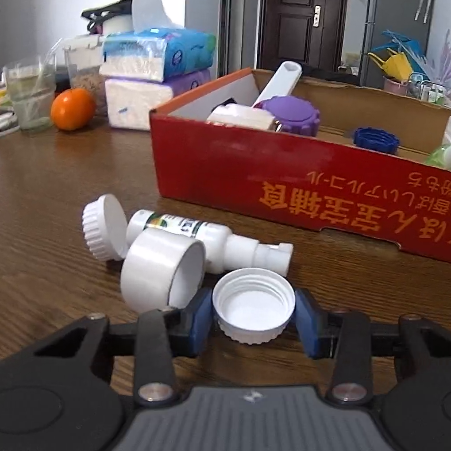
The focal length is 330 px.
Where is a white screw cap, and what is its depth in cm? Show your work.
Pixel: (253, 303)
Edge pixels: (254, 267), (254, 344)
Span in the image = 344 - 267 = 77 px
Actual span ≈ 3.5 cm
Depth = focal length · actual span / span in the image = 330 · 3.5 / 77 = 15.0 cm
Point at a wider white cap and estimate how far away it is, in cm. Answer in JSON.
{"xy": [163, 272], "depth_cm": 13.5}
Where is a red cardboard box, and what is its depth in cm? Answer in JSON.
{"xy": [341, 199], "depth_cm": 20.9}
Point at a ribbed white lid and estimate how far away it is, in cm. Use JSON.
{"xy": [103, 228], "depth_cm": 17.1}
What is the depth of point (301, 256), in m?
0.21
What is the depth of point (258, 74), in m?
0.40
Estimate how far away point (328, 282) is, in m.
0.19
